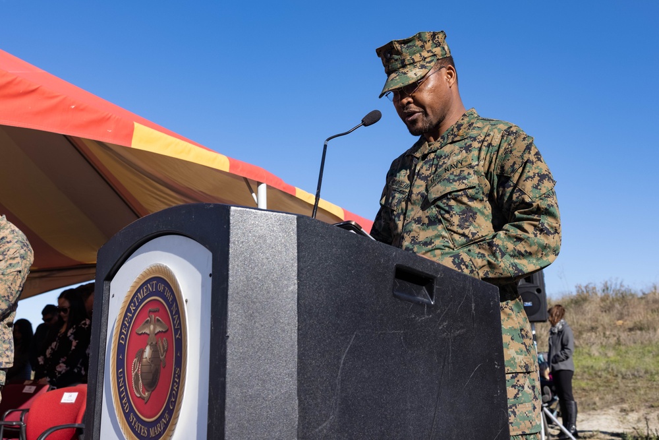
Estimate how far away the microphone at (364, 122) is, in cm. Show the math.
Edge pixels: (380, 111), (311, 216)
Real span across the line of sight ≈ 36.6 cm
Span in pixels = √((380 - 311)² + (216 - 111)²) = 126 px
Focal length ≈ 640 px
Distance = focal length × real span / span in pixels = 640 × 36.6 / 126 = 185.9 cm
